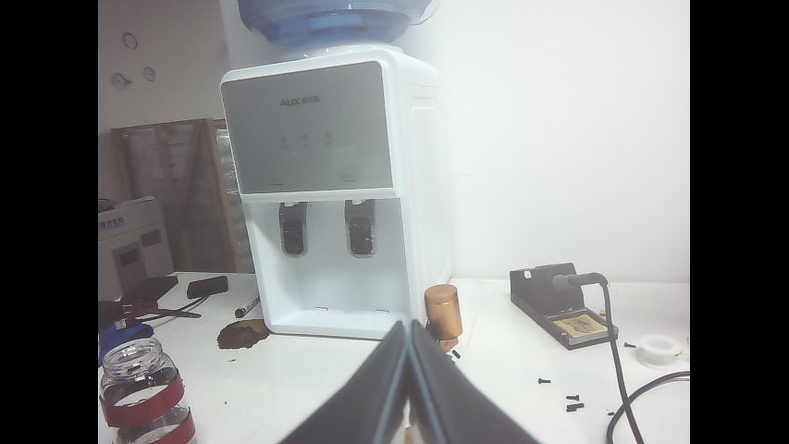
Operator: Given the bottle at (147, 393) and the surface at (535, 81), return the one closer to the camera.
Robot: the bottle at (147, 393)
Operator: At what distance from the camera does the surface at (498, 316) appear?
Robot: 64.0 centimeters
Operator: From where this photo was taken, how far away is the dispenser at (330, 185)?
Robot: 54.6 centimeters
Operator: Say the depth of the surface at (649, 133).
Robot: 66.0 centimeters
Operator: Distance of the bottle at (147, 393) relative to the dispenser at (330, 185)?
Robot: 29.6 centimeters
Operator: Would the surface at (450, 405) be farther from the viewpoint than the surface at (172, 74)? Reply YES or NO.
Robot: NO
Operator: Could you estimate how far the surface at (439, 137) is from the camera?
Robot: 70.0 centimeters
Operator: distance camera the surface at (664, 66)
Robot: 63.1 centimeters
